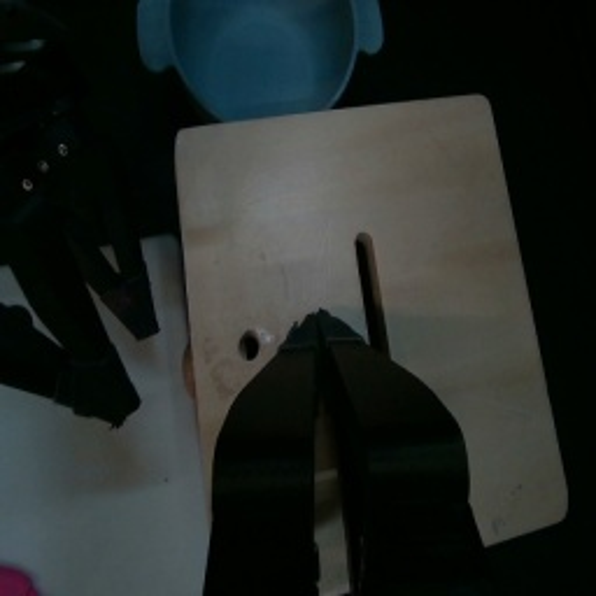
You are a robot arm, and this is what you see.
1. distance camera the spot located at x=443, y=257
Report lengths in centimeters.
about 14.8 centimetres
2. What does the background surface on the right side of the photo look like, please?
A very dark, nearly black surface
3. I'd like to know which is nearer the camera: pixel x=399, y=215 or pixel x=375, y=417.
pixel x=375, y=417
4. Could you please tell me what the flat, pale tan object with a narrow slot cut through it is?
It appears to be a wooden board, much like a cutting board.
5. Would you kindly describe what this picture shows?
In a dimly lit scene, a black gripper reaches over a light wooden board with a slot and a hole, with a blue bowl beyond it and another dark gripper at the left above a white surface.
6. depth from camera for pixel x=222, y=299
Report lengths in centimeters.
about 13.4 centimetres
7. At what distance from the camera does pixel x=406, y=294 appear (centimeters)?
about 14.4 centimetres
